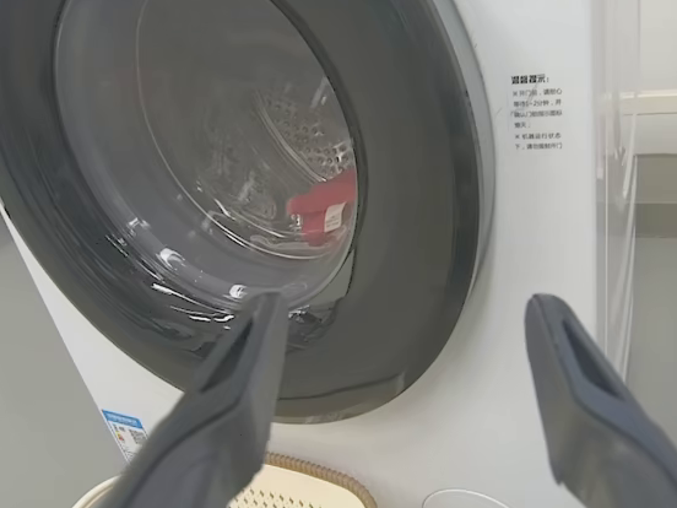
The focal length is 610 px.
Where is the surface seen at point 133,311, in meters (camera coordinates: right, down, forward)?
(-0.182, 0.051, 0.556)

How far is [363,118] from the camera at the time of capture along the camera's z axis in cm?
33.6

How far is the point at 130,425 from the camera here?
0.711 metres

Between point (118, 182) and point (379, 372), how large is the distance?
0.296m

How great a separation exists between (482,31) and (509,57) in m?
0.020

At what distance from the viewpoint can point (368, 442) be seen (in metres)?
0.533

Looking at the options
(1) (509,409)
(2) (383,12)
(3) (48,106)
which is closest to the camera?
(2) (383,12)

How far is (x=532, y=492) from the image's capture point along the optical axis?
47.1 centimetres

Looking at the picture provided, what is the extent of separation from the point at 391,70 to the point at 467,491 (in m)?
0.364

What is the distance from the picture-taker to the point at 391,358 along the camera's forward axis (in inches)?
15.99

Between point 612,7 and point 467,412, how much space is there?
30.2cm

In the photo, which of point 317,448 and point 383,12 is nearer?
point 383,12

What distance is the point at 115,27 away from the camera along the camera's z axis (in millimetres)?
481

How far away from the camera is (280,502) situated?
1.984 ft

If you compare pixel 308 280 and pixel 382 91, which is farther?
pixel 308 280

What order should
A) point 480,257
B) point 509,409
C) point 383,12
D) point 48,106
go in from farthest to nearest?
point 48,106 → point 509,409 → point 480,257 → point 383,12

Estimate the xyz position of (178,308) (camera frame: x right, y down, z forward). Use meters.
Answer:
(-0.138, 0.047, 0.540)

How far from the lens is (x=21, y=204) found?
54.0 centimetres

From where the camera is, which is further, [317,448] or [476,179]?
[317,448]

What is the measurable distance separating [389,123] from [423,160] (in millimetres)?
28

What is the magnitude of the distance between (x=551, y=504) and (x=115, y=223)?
43.6 centimetres

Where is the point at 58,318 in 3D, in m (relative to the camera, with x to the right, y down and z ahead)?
(-0.297, 0.068, 0.666)

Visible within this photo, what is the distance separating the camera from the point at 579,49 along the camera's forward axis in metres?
0.297
